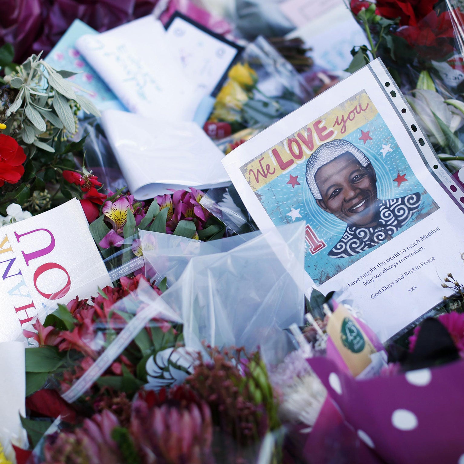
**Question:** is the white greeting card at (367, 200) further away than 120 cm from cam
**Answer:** nope

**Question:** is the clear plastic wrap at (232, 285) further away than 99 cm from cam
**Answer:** nope

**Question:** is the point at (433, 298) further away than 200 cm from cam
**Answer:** nope

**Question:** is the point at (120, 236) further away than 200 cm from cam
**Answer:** nope

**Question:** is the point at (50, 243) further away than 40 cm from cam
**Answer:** yep

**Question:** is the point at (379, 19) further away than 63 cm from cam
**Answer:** yep

